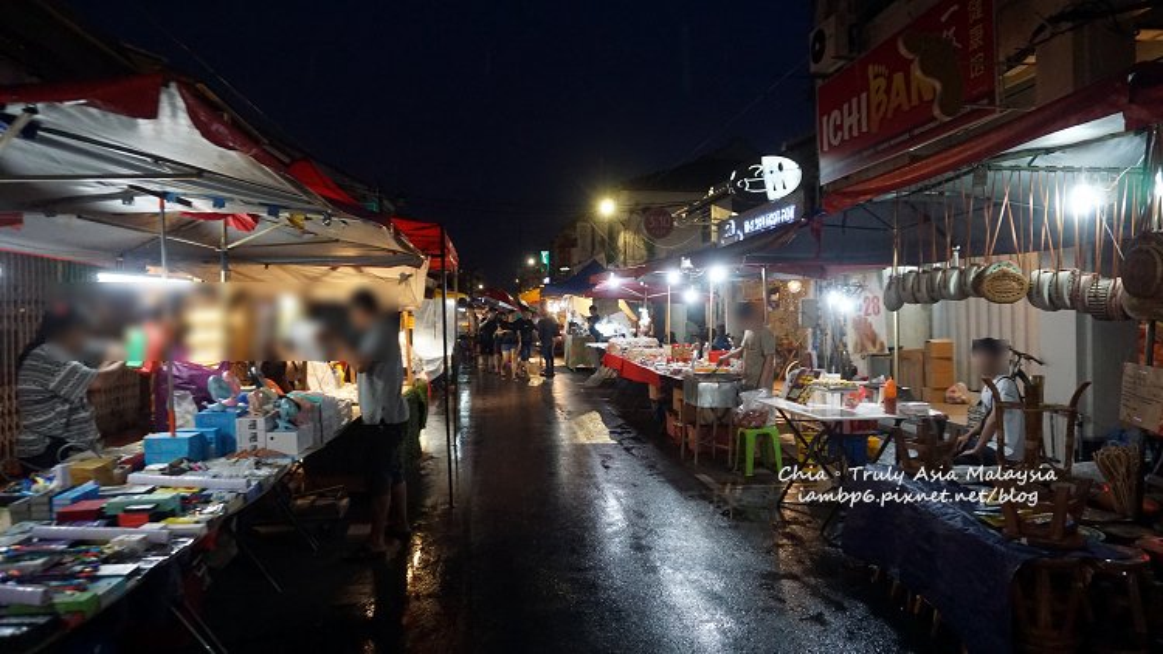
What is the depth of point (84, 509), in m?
3.719
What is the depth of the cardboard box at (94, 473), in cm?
436.3
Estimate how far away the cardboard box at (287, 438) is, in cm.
534.4
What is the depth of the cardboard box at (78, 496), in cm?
394.4
